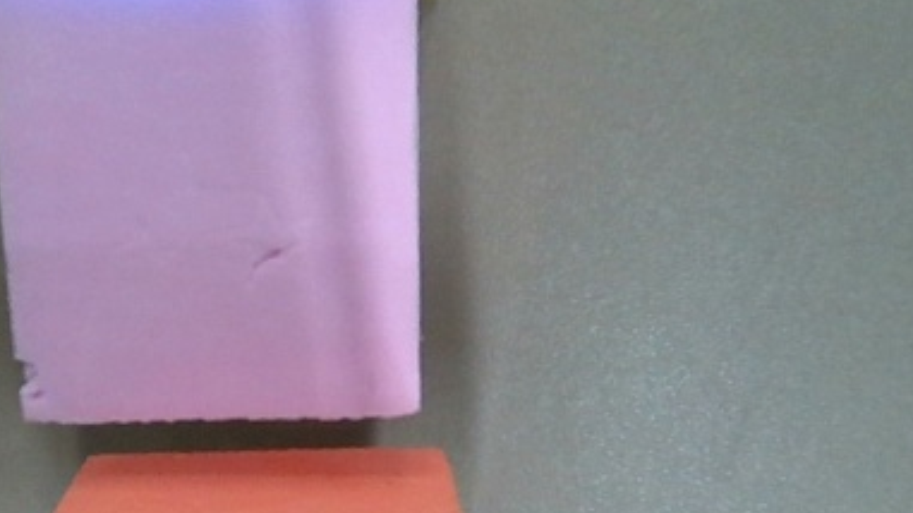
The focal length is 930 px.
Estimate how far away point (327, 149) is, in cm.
12.5
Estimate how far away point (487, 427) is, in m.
0.19
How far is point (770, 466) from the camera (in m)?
0.19
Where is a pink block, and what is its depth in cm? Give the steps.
Position in the image: (207, 123)
Edges: (1, 203), (415, 181)
Apparent size = sqrt((415 - 1)^2 + (203 - 181)^2) = 415 px
Physical size ≈ 5.8 cm
Distance = focal length * physical size / apparent size = 930 * 5.8 / 415 = 13.0 cm
